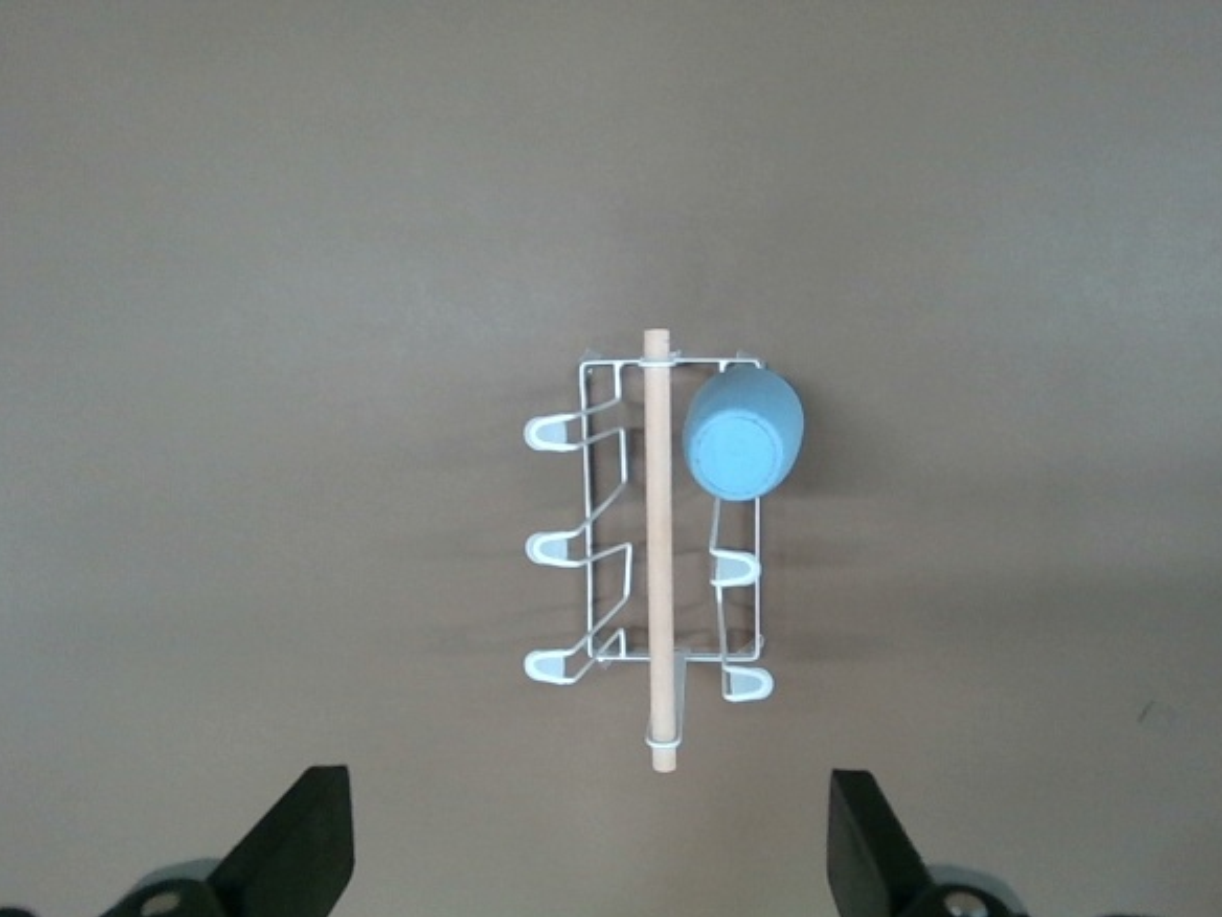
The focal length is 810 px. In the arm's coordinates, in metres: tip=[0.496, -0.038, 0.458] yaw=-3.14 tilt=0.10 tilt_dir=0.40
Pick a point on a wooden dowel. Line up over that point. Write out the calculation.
Wooden dowel: pixel (655, 562)
Where the gripper would land: (669, 558)
Offset right in the image: about -0.008 m
Offset up in the image: about -0.002 m
Image right, in the arm's axes = (cos(yaw), sin(yaw)) = (cos(-3.14), sin(-3.14)) = (-1.000, -0.002)
Image up, in the arm's axes = (-sin(yaw), cos(yaw)) = (0.002, -1.000)
Move = offset right * image right + offset up * image up = -0.008 * (-1.000, -0.002) + (-0.002) * (0.002, -1.000) = (0.008, 0.002) m
Target = tip + move = (0.496, -0.038) + (0.008, 0.002) = (0.504, -0.036) m
Distance to move = sqrt(0.008^2 + 0.002^2) = 0.008 m
Lined up before the move (within 0.02 m)? 0.008 < 0.02, so yes
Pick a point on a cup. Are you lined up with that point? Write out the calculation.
Cup: pixel (743, 434)
Where the gripper would land: (669, 558)
Offset right in the image: about 0.041 m
Offset up in the image: about 0.068 m
Image right, in the arm's axes = (cos(yaw), sin(yaw)) = (cos(-3.14), sin(-3.14)) = (-1.000, -0.002)
Image up, in the arm's axes = (-sin(yaw), cos(yaw)) = (0.002, -1.000)
Move = offset right * image right + offset up * image up = 0.041 * (-1.000, -0.002) + 0.068 * (0.002, -1.000) = (-0.041, -0.068) m
Target = tip + move = (0.496, -0.038) + (-0.041, -0.068) = (0.455, -0.106) m
Distance to move = sqrt((-0.041)^2 + (-0.068)^2) = 0.079 m
Lined up (within 0.02 m)? 0.079 >= 0.02, so no
